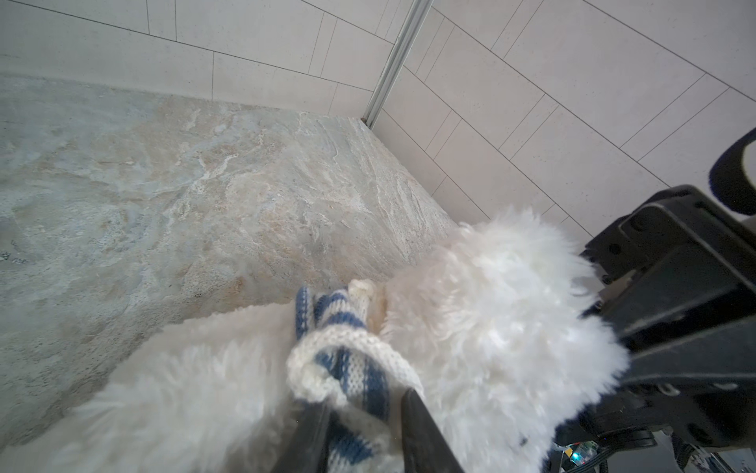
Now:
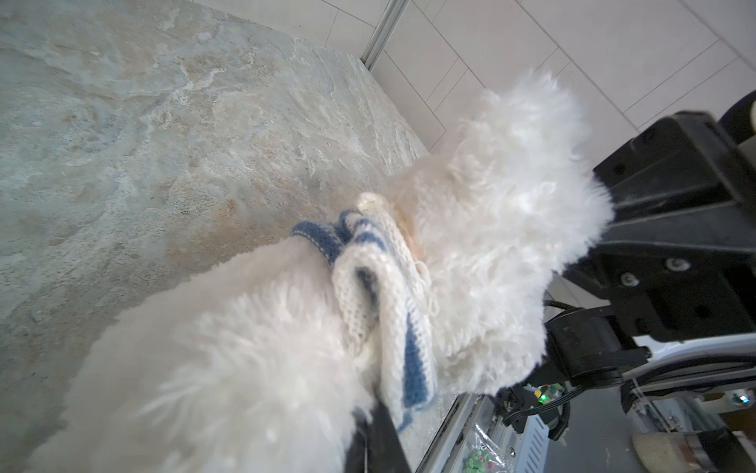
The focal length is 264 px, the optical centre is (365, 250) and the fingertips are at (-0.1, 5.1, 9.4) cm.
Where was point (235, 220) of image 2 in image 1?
[243, 296]
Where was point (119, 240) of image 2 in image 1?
[140, 331]
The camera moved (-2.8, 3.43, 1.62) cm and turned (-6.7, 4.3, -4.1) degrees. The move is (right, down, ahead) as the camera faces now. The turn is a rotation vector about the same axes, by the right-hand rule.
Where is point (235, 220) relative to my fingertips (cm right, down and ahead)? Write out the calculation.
In image 1: (243, 296)
Lens distortion: small, but non-square pixels can throw off triangulation
Depth by eye ≈ 28.8 cm
Right of the camera ≈ -14.1 cm
Down from the camera ≈ -3.1 cm
From the fingertips = (right, down, depth) − fingertips = (-14.1, -3.1, 28.8) − (-0.1, 5.1, 9.4) = (-14.0, -8.2, 19.4) cm
Is that point where the fingertips would close? no
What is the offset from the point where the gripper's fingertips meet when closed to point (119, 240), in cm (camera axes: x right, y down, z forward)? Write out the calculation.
In image 1: (140, 331)
Lens distortion: small, but non-square pixels can throw off triangulation
Depth by eye ≈ 22.1 cm
Right of the camera = (x − centre x) × depth ÷ focal length = (119 − 365) × 22.1 ÷ 264 = -20.6 cm
Down from the camera = (y − centre y) × depth ÷ focal length = (240 − 250) × 22.1 ÷ 264 = -0.8 cm
From the fingertips = (right, down, depth) − fingertips = (-20.6, -0.8, 22.1) − (-0.1, 5.1, 9.4) = (-20.5, -5.9, 12.7) cm
Is that point where the fingertips would close? no
